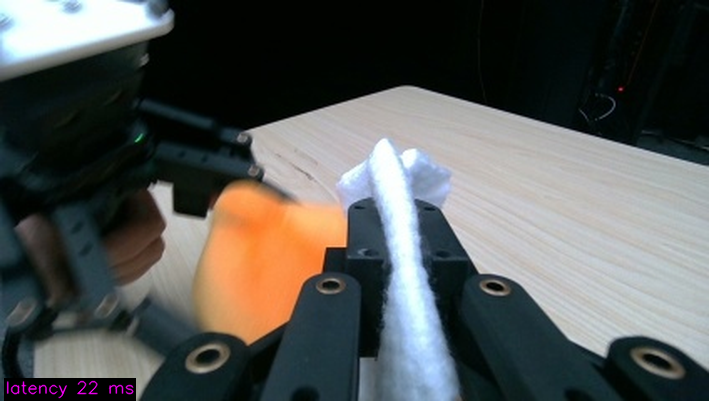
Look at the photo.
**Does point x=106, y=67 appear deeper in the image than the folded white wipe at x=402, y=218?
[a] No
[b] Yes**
[b] Yes

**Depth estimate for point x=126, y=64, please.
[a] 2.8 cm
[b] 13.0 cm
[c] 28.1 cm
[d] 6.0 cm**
[b] 13.0 cm

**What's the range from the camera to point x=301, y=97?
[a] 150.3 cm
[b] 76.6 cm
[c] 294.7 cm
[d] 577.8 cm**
[b] 76.6 cm

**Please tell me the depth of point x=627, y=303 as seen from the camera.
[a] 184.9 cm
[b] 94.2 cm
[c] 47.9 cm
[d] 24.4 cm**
[d] 24.4 cm

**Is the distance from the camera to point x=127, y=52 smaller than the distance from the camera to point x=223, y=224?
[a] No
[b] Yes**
[b] Yes

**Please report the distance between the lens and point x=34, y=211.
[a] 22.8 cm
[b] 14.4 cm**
[b] 14.4 cm

